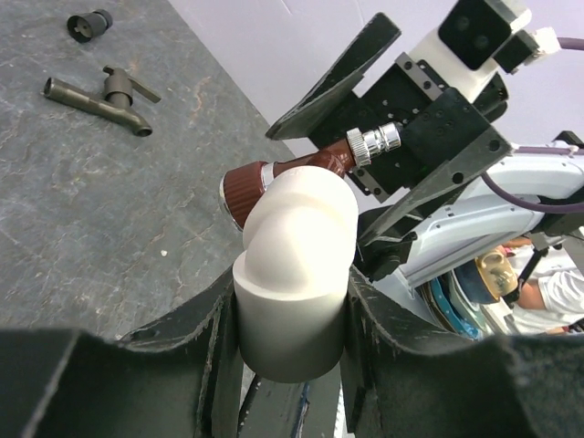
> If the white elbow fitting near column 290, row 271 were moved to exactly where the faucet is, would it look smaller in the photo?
yes
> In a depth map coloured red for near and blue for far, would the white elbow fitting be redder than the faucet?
yes
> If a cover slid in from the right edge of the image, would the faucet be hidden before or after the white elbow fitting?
after
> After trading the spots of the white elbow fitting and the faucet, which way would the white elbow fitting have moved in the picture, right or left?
left
